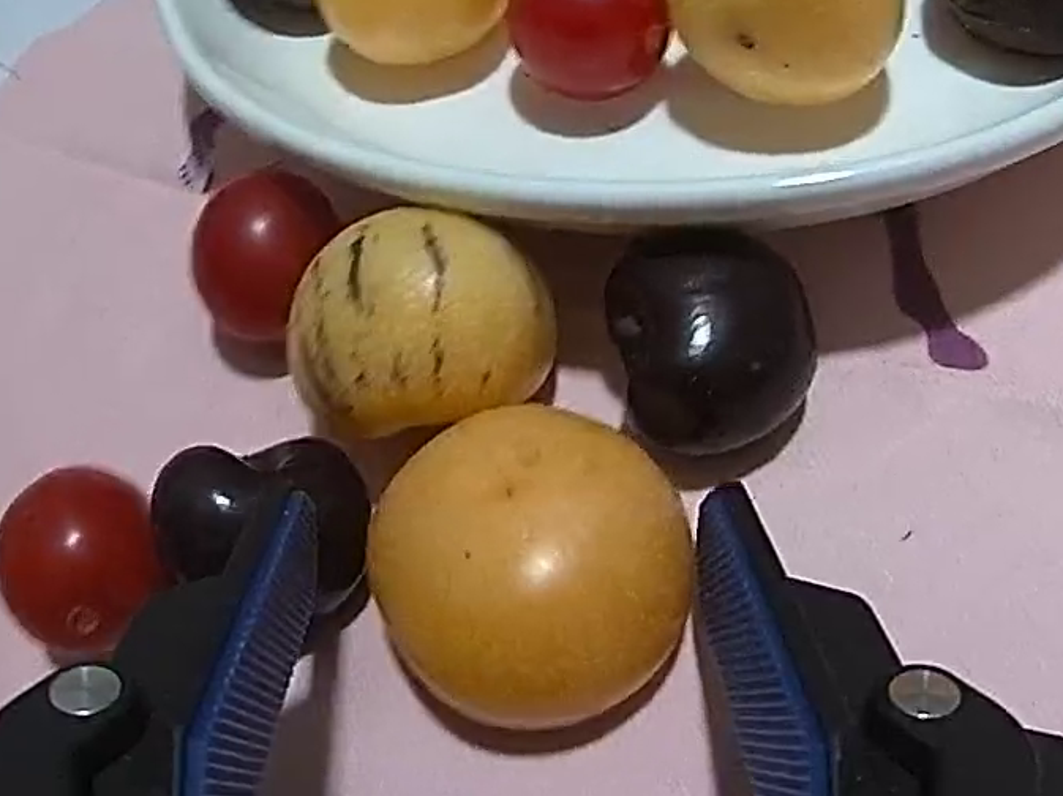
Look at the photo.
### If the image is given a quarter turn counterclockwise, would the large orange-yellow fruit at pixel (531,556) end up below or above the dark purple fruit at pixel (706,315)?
Below.

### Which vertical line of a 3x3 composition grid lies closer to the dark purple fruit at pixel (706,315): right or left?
Right.

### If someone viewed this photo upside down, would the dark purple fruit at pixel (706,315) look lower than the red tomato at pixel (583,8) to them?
No.

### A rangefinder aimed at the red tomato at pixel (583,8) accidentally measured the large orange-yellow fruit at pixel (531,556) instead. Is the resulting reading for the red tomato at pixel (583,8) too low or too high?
Too low.

